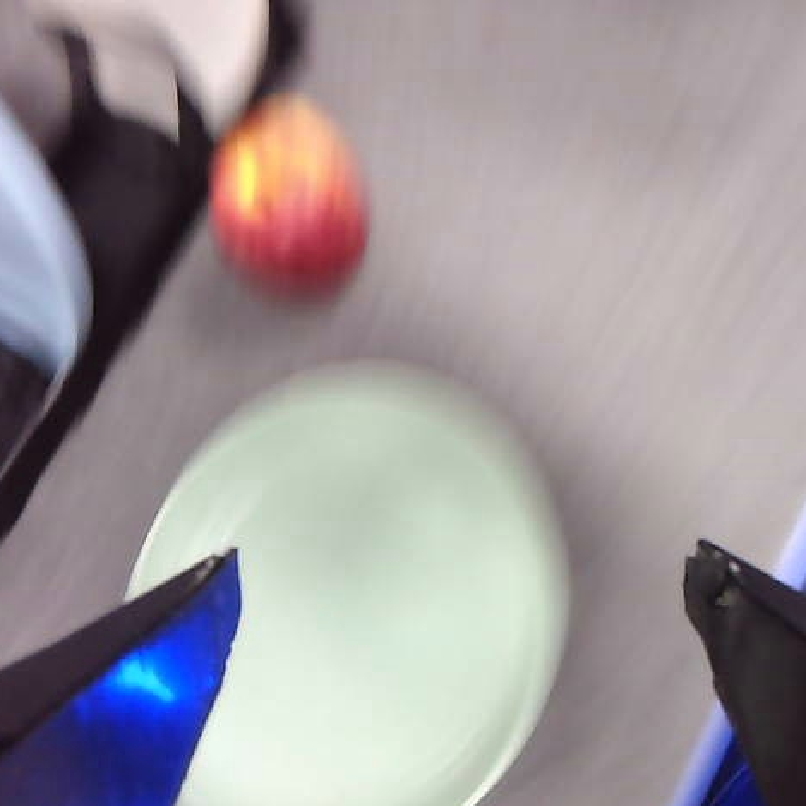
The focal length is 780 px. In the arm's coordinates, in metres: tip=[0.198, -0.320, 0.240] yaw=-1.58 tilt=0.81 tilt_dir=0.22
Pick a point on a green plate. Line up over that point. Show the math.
Green plate: at (388, 515)
Going straight down, the gripper lands at: (595, 684)
Gap right in the picture ≈ -0.091 m
Gap up in the picture ≈ 0.078 m
Picture right, in the arm's axes = (cos(yaw), sin(yaw)) = (cos(-1.58), sin(-1.58)) = (-0.009, -1.000)
Picture up, in the arm's axes = (-sin(yaw), cos(yaw)) = (1.000, -0.009)
Move = gap right × picture right + gap up × picture up = -0.091 × (-0.009, -1.000) + 0.078 × (1.000, -0.009) = (0.079, 0.090) m
New position = tip + move = (0.198, -0.320) + (0.079, 0.090) = (0.277, -0.230) m
Distance to move = √(0.079² + 0.090²) = 0.120 m
Lined up before the move (within 0.02 m)? 0.120 ≥ 0.02, so no
